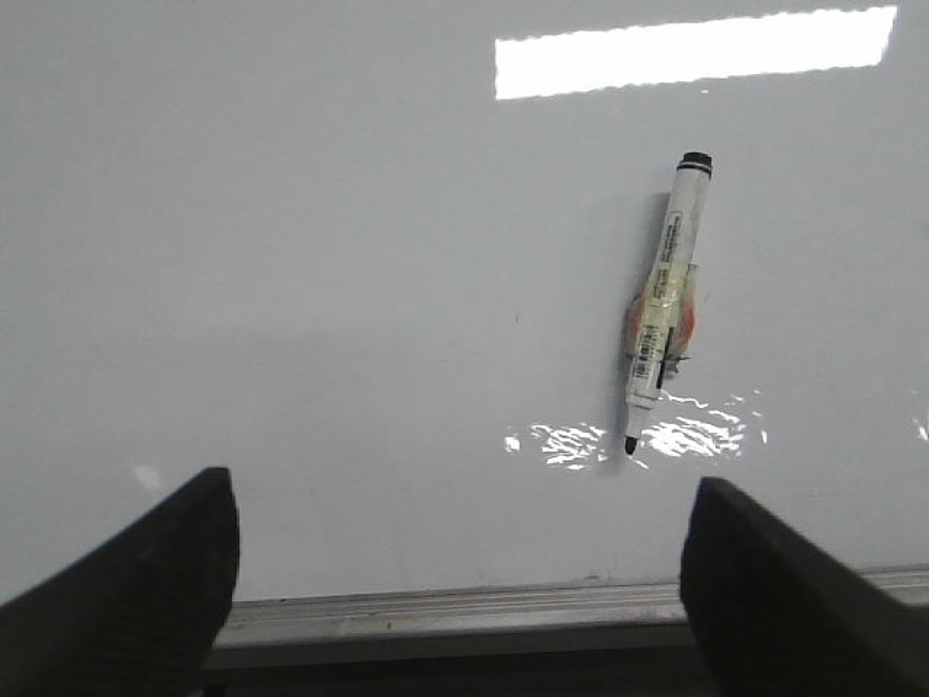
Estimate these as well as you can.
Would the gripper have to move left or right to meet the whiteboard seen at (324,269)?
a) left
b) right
a
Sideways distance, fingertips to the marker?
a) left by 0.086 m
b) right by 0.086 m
b
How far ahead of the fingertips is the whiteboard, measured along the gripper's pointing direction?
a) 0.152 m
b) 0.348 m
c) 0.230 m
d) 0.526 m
c
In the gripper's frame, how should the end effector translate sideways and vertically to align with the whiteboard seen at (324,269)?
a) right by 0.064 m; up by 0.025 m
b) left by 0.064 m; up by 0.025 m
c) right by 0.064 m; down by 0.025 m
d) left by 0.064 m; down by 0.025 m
d
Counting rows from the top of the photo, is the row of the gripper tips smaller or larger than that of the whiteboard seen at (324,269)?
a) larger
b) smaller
a
